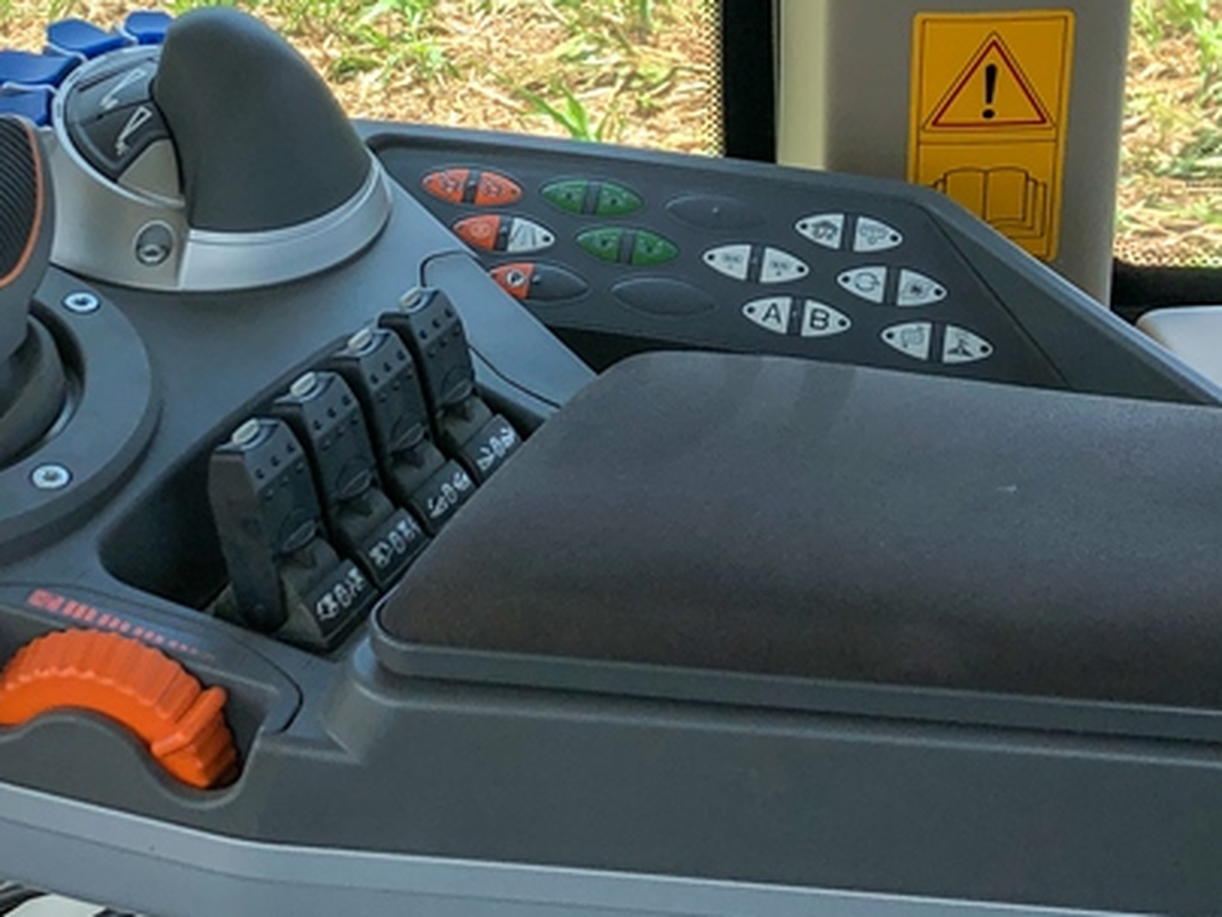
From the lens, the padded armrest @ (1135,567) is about 87.8 cm away.
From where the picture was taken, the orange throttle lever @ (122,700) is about 86.4 cm away.
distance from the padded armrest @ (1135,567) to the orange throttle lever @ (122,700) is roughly 29.8 cm
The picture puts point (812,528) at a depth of 89.0 cm.
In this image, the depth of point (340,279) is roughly 106.9 cm.
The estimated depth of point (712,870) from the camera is 86.3 cm.
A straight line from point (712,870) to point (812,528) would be 10.3 cm long.
